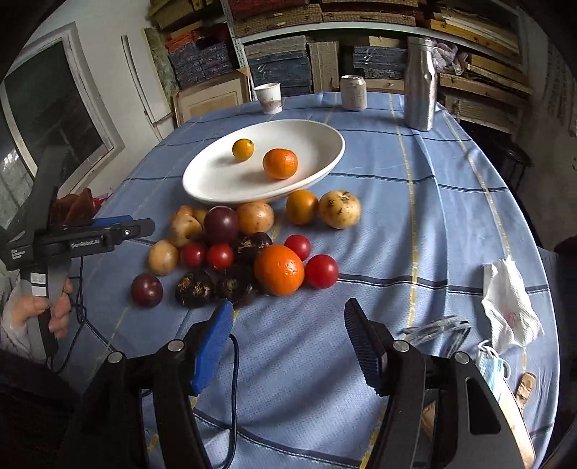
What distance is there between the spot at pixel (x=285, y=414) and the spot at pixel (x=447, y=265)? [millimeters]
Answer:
196
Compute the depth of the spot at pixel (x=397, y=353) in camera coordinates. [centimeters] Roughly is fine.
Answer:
7
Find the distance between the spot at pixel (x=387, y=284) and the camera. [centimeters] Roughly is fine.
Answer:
19
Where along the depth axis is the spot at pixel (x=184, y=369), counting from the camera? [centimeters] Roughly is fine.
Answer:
6
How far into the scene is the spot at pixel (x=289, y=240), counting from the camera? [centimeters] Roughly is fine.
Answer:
22
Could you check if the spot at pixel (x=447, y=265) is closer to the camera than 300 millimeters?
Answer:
Yep
